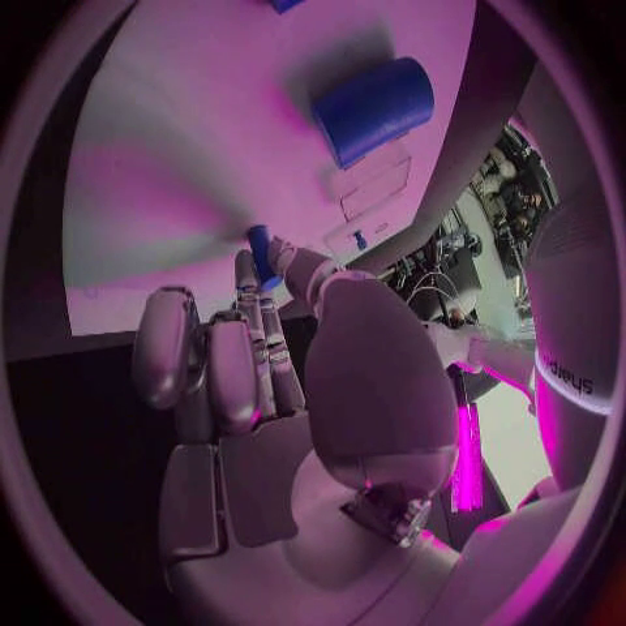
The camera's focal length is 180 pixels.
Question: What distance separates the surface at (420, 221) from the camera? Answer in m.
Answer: Its depth is about 0.31 meters.

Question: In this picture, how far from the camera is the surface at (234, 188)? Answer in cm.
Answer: 9 centimeters.

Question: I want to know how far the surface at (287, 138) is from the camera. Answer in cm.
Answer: 8 centimeters from the camera.

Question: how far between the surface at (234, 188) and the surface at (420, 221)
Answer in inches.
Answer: They're about 15 inches apart.

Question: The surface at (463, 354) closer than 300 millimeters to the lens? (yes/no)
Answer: no

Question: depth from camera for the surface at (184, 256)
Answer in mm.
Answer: About 112 millimeters.

